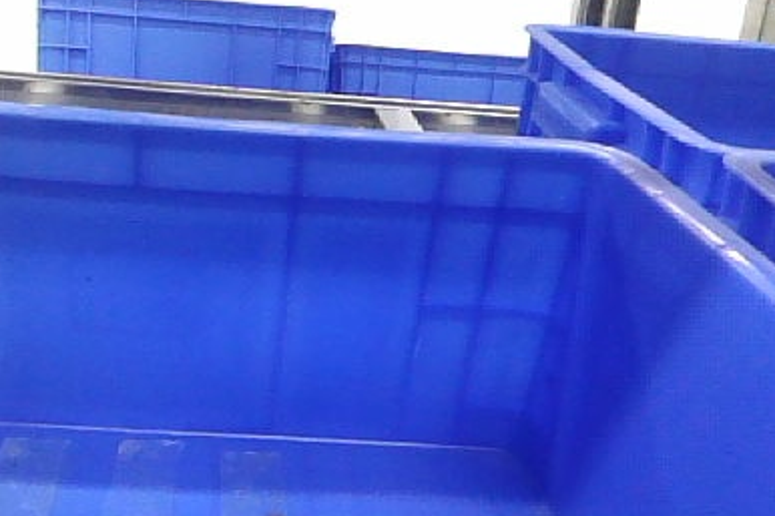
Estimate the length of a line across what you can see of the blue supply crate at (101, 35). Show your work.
Physical size ≈ 42.2 cm
Edge pixels: (39, 28), (328, 52)
Apparent size = √((328 - 39)² + (52 - 28)²) = 290 px
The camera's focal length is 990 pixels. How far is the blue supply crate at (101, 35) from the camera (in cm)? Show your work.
Distance from the camera = focal length · physical size / apparent size = 990 · 42.2 / 290 = 144.1 cm
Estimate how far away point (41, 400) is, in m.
0.477
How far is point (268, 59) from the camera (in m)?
1.470
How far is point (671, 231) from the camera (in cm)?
36.9
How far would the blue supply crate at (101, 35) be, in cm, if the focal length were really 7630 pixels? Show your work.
Distance from the camera = focal length · physical size / apparent size = 7630 · 42.2 / 290 = 1110.3 cm
